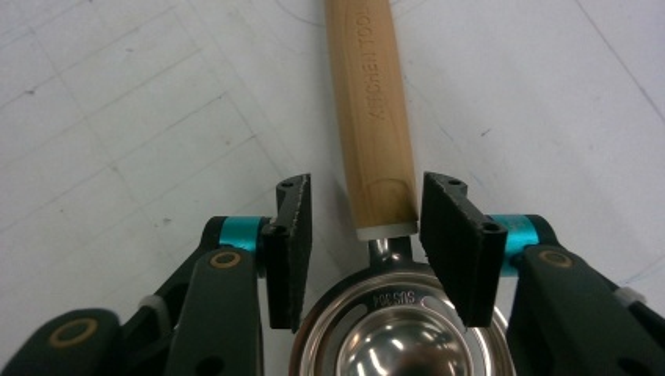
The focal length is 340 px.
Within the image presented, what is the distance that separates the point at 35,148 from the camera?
0.12 m

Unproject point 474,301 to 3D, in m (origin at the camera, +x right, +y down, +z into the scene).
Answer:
(0.030, 0.024, 0.070)

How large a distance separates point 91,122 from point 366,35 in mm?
100

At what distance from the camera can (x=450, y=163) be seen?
12.2 cm

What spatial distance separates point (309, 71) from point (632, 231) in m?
0.13

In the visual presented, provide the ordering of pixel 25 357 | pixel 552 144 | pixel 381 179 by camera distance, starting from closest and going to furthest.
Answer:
pixel 25 357 < pixel 381 179 < pixel 552 144

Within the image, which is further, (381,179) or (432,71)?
(432,71)

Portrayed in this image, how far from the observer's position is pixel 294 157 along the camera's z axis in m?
0.12

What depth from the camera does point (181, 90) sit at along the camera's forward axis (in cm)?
12.1

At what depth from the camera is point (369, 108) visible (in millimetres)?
106

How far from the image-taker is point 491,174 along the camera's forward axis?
0.12 metres

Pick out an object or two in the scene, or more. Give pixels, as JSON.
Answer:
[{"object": "steel bowl", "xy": [400, 345]}]

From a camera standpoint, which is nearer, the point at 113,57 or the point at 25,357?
the point at 25,357

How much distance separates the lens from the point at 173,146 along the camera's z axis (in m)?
0.12

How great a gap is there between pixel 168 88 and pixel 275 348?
95mm

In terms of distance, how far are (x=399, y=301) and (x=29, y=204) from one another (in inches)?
5.03

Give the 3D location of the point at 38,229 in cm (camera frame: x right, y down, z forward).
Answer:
(-10.1, 1.4, 11.6)

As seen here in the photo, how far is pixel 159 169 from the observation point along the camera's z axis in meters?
0.12
